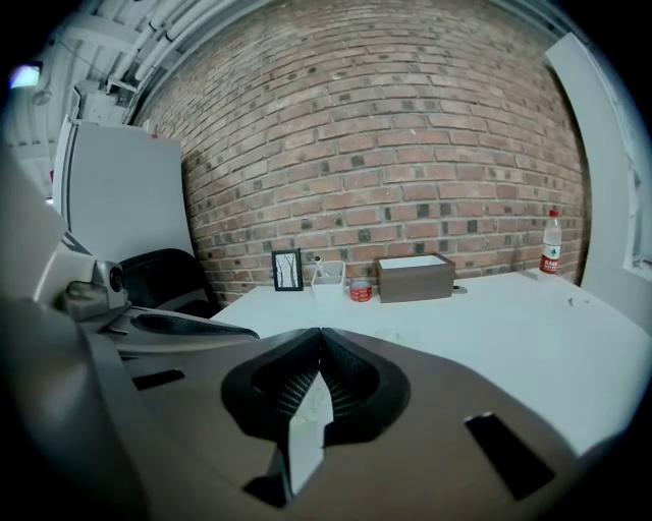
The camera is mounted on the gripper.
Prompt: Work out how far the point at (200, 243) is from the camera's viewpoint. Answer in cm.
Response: About 65.2 centimeters

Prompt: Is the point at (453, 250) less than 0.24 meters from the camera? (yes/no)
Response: No

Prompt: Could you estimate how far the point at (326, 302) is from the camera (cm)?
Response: About 42.1 centimeters

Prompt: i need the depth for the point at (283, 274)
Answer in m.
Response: About 0.538 meters

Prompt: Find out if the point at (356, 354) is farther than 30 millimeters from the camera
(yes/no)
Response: Yes

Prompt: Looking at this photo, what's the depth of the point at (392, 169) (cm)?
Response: About 40.1 centimeters

